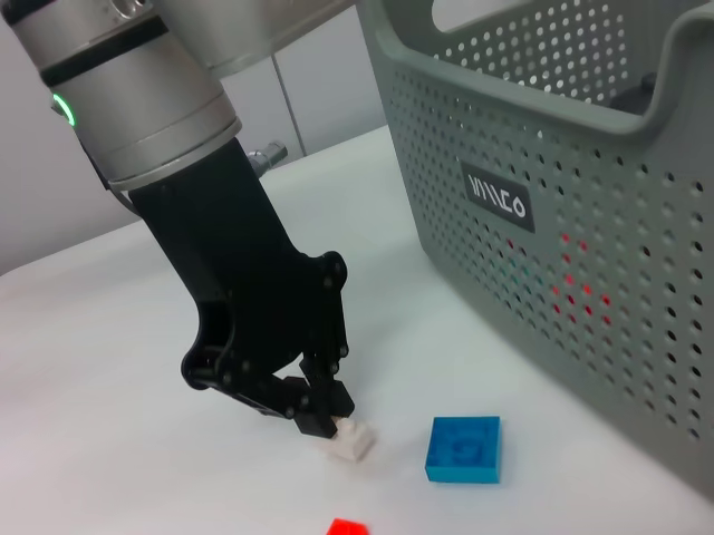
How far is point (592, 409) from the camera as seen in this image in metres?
0.317

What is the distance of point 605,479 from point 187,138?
0.217 meters

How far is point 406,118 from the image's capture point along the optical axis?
363 mm

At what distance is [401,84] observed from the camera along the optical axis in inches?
13.82

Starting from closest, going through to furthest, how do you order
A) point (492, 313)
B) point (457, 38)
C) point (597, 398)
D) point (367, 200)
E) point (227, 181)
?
point (227, 181) < point (597, 398) < point (492, 313) < point (457, 38) < point (367, 200)

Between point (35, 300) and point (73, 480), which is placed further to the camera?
point (35, 300)

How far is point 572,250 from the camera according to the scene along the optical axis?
261mm

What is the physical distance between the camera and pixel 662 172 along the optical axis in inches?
7.90

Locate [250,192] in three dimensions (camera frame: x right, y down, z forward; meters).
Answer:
(-0.045, -0.031, 0.267)

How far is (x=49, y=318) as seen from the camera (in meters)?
0.536

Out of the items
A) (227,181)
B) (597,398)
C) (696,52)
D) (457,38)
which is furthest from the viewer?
(457,38)

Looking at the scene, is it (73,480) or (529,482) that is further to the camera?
(73,480)

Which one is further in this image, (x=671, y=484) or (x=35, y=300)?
(x=35, y=300)

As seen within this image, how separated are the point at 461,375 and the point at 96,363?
0.256 meters

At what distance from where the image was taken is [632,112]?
44.7cm

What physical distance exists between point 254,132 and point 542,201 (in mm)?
460

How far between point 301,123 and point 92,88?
46.2 centimetres

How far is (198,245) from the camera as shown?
0.259 meters

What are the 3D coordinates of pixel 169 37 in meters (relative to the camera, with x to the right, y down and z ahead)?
(-0.067, -0.081, 0.235)

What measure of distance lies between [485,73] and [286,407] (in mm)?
274

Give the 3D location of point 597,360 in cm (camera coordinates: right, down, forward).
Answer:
(9.7, 3.7, 28.3)

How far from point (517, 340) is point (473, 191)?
0.278 ft

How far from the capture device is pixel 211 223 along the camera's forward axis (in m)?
0.259
